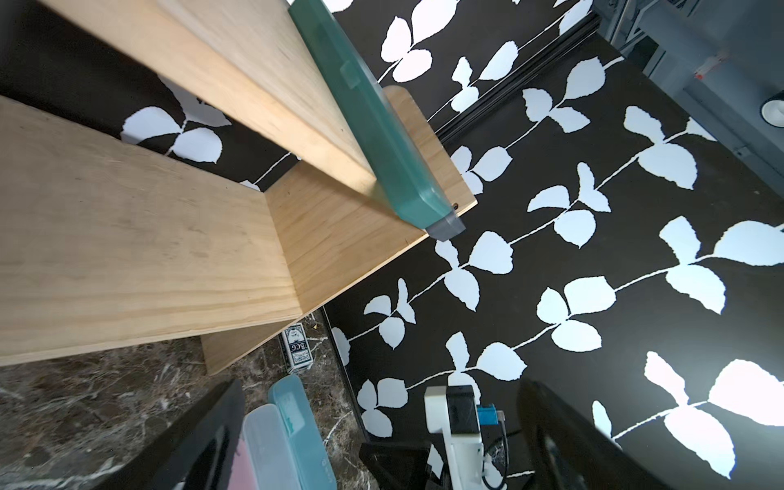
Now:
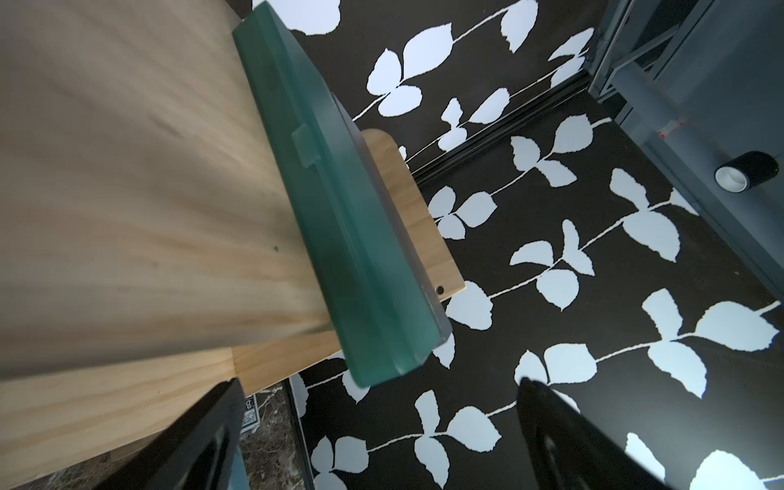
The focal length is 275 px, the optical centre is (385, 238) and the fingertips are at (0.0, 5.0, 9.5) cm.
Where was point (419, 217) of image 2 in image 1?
[435, 151]
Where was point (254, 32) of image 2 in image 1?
[304, 6]
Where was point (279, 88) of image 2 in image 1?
[326, 40]
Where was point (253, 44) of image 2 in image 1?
[304, 14]
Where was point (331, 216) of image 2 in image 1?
[371, 117]
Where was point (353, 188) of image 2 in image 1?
[383, 103]
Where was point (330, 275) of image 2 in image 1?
[374, 153]
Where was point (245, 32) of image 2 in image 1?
[297, 8]
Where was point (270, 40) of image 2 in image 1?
[317, 10]
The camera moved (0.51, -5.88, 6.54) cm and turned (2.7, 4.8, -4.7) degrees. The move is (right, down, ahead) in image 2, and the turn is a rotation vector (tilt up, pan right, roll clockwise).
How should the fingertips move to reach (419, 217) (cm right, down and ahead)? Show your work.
In image 1: (435, 151)
Lens distortion: small, but non-square pixels can throw off triangulation
Depth by eye ≈ 27.7 cm
Right of the camera ≈ 3.5 cm
Down from the camera ≈ -1.9 cm
From the fingertips = (right, down, depth) − fingertips = (3.5, -1.9, 27.7) − (0.0, 5.0, 9.5) = (3.5, -6.9, 18.2) cm
Between the fingers? no
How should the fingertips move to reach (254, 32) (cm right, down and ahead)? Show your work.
In image 1: (304, 6)
Lens distortion: small
With the camera's turn undone = (304, 6) rotated by (-2.7, -4.8, 4.7) degrees = (301, 15)
Parallax in x = 301 − 254 = 47 px
Pixels from centre = 301 − 385 = -84 px
Depth = (focal length × move right − pixels from centre × move ahead) / parallax = (275 × 0.51 − (-84) × 6.54) / 47 = (140.25 − (-549.36)) / 47 = 689.61 / 47 = 14.7 cm
Right of the camera ≈ -7.0 cm
Down from the camera ≈ -10.3 cm
From the fingertips = (right, down, depth) − fingertips = (-7.0, -10.3, 14.7) − (0.0, 5.0, 9.5) = (-7.0, -15.3, 5.2) cm
Between the fingers? no
